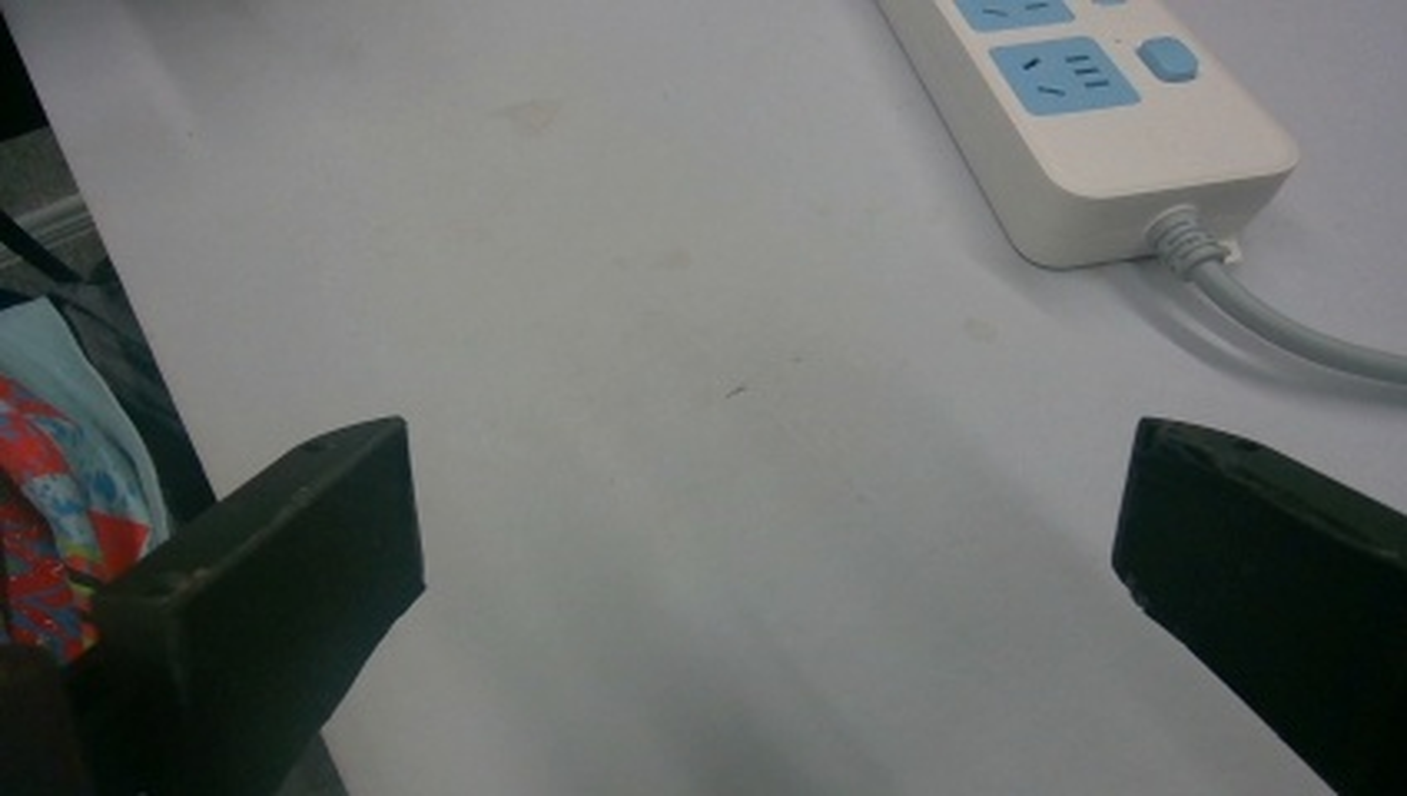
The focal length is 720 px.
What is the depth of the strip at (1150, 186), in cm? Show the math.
Physical span ≈ 7.5 cm
Opposite edges: (1025, 257), (1272, 119)
Apparent span = sqrt((1272 - 1025)^2 + (257 - 119)^2) = 283 px
Depth = focal length * physical span / apparent span = 720 * 7.5 / 283 = 19.1 cm
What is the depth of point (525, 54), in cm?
27.1
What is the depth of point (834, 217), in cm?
22.0
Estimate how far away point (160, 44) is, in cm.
28.5
